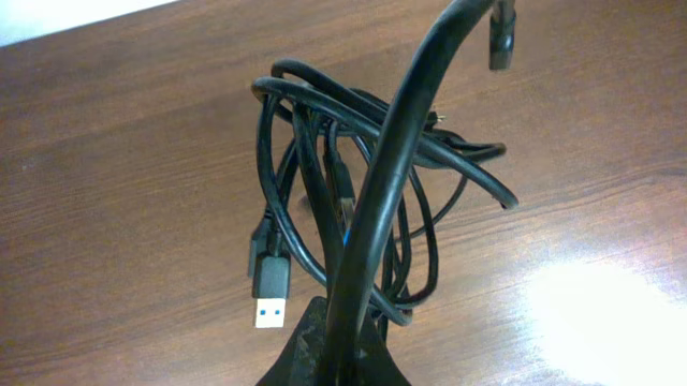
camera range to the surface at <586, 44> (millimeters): 472
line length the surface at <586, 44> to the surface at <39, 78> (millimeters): 738
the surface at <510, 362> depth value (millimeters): 423
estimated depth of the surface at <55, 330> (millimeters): 420
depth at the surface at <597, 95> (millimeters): 464
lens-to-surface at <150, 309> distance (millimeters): 424
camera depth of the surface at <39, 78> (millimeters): 457
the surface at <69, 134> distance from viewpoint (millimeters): 449
